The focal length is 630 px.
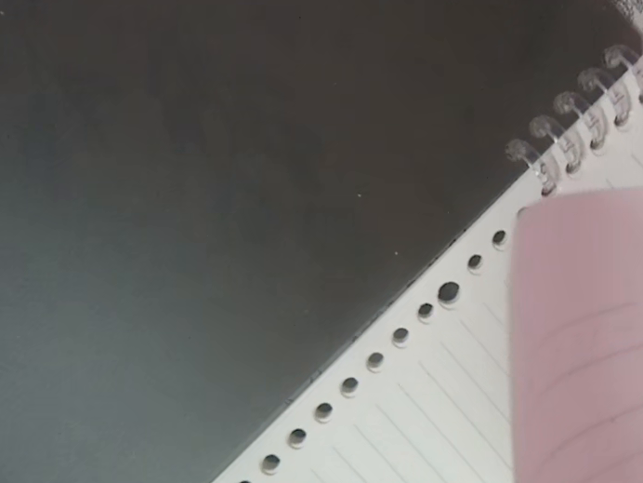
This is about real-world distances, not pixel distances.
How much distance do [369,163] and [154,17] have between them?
62 mm

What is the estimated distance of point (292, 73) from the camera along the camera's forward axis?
184 mm

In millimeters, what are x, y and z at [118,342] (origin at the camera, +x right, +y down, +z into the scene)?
(-49, 26, 186)

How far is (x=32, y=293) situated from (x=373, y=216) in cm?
8.7

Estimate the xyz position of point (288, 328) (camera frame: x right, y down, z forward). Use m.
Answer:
(-0.007, 0.023, 0.180)

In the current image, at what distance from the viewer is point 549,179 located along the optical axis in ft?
0.57

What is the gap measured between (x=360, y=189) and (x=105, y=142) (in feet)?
0.21

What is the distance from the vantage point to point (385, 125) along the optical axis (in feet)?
0.59

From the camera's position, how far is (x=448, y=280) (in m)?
0.17

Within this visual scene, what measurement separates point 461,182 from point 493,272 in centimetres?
2.5

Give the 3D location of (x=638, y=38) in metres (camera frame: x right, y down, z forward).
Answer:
(0.091, -0.056, 0.172)

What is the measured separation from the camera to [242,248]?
0.601 ft

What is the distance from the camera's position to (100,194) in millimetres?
188

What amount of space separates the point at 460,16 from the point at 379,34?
2.3cm

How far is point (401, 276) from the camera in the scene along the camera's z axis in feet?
0.58

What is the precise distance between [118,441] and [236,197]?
68 mm

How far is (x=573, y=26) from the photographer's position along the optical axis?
17.5 cm

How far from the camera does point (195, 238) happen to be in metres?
0.18
